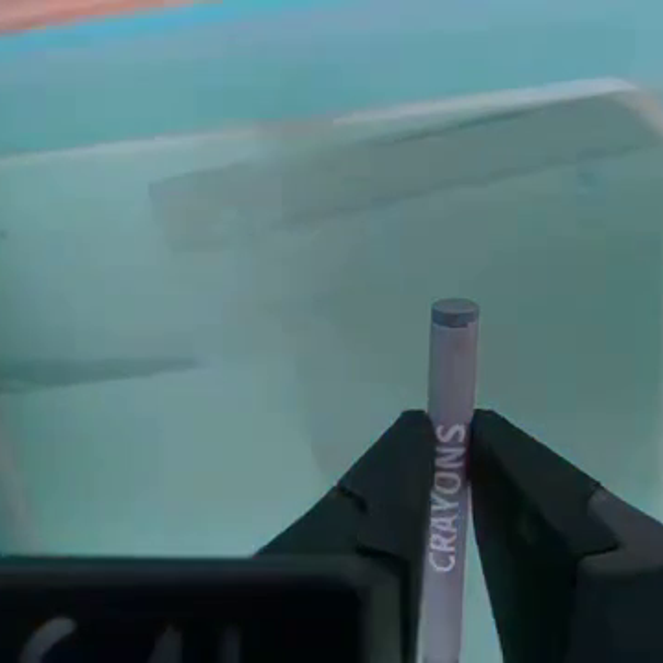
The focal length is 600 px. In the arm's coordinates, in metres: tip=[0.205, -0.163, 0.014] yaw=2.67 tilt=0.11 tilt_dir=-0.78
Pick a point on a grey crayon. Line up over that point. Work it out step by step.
Grey crayon: at (453, 360)
Spot straight below the gripper: (461, 381)
Error right in the picture ≈ -0.001 m
Error up in the picture ≈ 0.018 m
Picture right, in the arm's axes = (cos(yaw), sin(yaw)) = (cos(2.67), sin(2.67)) = (-0.891, 0.454)
Picture up, in the arm's axes = (-sin(yaw), cos(yaw)) = (-0.454, -0.891)
Move = error right × picture right + error up × picture up = -0.001 × (-0.891, 0.454) + 0.018 × (-0.454, -0.891) = (-0.007, -0.016) m
Goal = tip + move = (0.205, -0.163) + (-0.007, -0.016) = (0.198, -0.179) m
Length of the move = √((-0.007)² + (-0.016)²) = 0.017 m
Lined up already (within 0.02 m)? 0.017 < 0.02, so yes
